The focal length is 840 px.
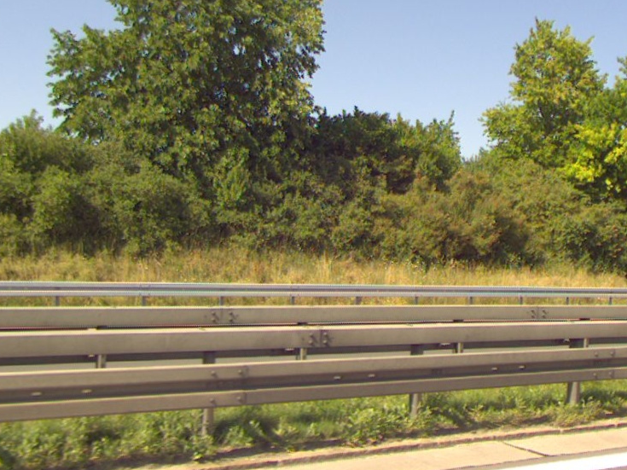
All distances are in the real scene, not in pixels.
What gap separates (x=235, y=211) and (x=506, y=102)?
18.9 meters

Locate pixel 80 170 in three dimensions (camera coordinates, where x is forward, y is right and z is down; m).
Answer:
(25.19, -6.94, -1.85)

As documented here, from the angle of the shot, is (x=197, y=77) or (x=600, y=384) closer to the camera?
(x=600, y=384)

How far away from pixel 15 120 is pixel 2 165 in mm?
2767

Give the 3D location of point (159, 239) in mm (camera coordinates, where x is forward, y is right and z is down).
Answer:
(25838, -4738, 129)

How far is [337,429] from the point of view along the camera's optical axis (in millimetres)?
6735

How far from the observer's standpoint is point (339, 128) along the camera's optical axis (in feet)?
108

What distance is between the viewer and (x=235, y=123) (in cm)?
2873

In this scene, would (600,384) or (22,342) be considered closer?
(22,342)

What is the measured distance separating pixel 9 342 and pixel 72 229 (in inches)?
778

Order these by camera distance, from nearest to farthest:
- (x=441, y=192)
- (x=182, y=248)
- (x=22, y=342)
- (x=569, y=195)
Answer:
1. (x=22, y=342)
2. (x=182, y=248)
3. (x=441, y=192)
4. (x=569, y=195)

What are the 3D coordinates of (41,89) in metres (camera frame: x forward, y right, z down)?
(29.87, -9.59, -4.93)

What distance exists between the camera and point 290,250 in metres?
27.9

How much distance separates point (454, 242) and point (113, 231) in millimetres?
12605

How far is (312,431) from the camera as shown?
6763mm

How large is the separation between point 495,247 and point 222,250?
11.5 metres

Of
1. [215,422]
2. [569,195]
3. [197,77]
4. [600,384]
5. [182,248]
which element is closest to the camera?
[215,422]

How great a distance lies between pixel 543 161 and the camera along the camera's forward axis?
38213 millimetres

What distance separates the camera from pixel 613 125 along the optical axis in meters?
35.3

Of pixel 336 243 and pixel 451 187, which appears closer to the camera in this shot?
pixel 336 243

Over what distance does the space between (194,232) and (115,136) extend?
417cm

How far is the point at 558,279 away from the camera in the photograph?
87.6 ft

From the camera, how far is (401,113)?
3433 cm
